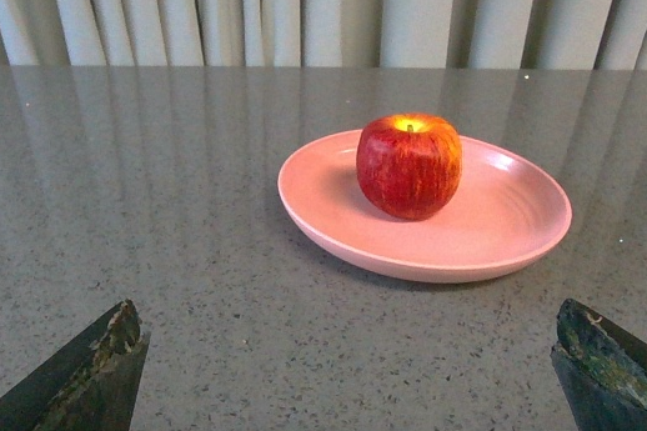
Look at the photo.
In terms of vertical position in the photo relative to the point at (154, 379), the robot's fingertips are further up.
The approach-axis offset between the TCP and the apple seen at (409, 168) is 201 mm.
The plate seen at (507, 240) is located 259 mm from the end effector's fingertips.
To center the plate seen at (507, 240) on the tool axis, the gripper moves 131 mm to the right and 115 mm down.
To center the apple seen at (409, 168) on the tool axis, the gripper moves 63 mm to the right and 67 mm down.
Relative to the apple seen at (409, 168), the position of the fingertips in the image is lower.
